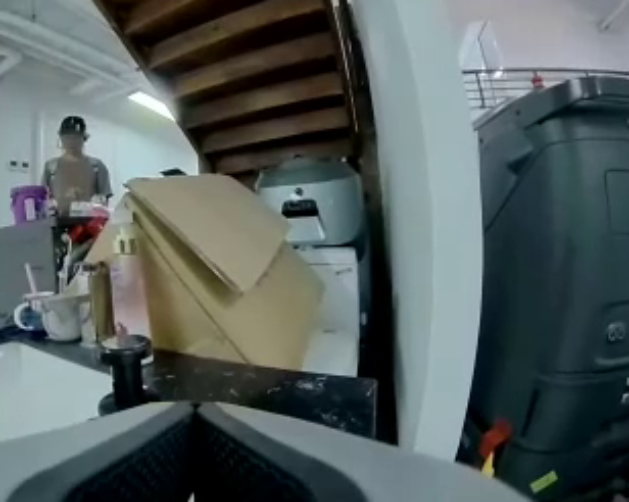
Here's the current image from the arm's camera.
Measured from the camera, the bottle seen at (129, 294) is 422 mm away.
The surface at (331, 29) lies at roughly 1558 mm from the camera.
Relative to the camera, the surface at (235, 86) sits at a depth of 1901 mm.
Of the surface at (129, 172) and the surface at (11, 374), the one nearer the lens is the surface at (11, 374).
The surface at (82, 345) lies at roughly 463 mm from the camera.
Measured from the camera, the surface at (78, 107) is 2229 mm away.
